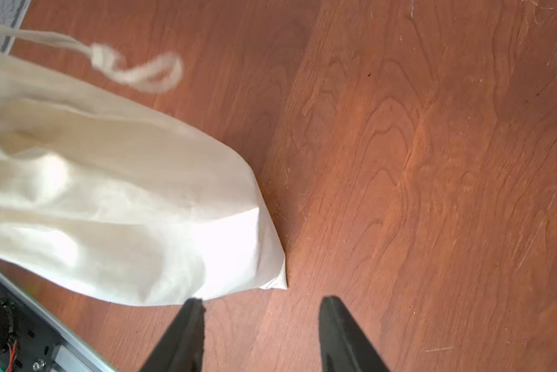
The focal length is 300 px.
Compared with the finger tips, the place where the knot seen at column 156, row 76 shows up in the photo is higher.
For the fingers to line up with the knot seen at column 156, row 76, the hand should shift 15.8 cm to the left.
